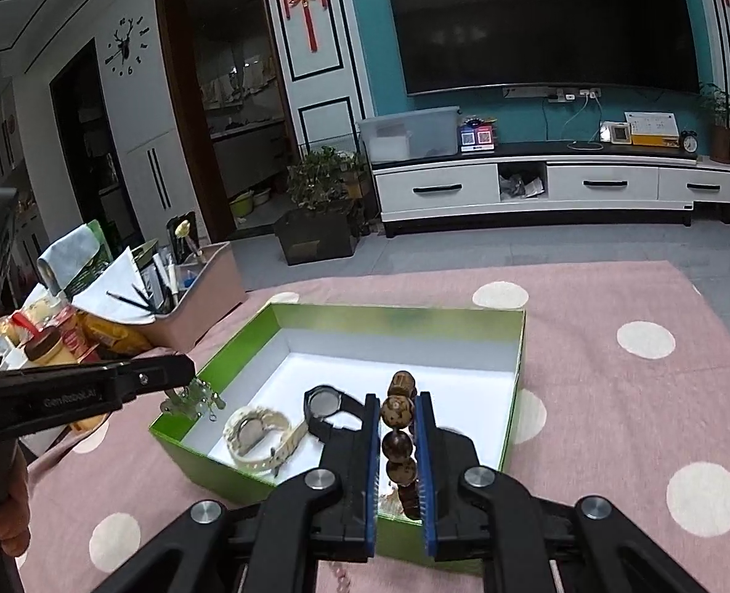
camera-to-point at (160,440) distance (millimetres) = 269
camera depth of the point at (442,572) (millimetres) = 194
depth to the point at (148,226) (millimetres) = 2847
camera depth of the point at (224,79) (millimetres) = 3599
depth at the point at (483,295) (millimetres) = 475
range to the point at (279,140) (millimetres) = 3716
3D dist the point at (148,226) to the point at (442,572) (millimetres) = 3365
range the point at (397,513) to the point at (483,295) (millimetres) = 315
